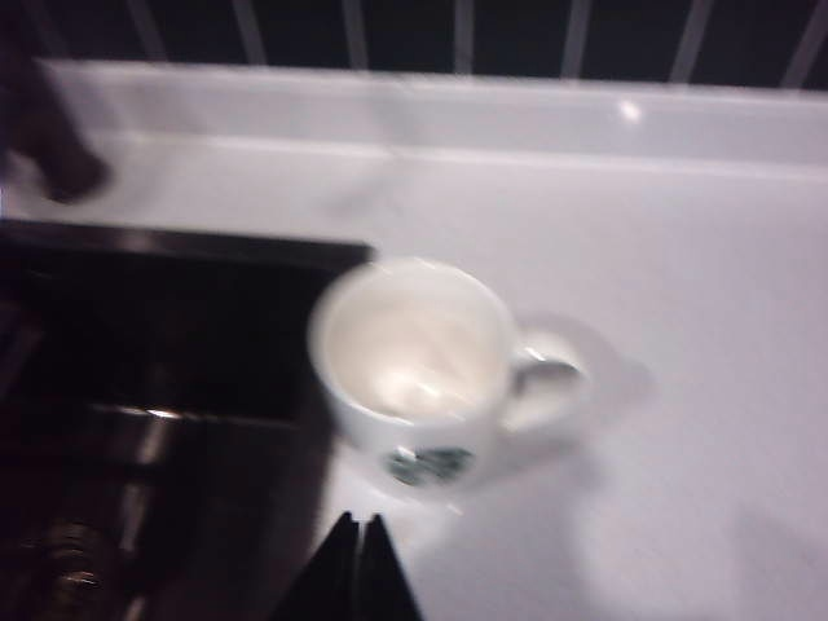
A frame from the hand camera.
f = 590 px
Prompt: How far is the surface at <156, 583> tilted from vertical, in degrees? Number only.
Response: 82

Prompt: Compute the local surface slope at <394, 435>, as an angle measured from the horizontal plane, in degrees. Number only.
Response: 90

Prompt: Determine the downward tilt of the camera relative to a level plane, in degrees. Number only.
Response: 52

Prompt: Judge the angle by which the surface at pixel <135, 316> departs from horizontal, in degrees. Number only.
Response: 87

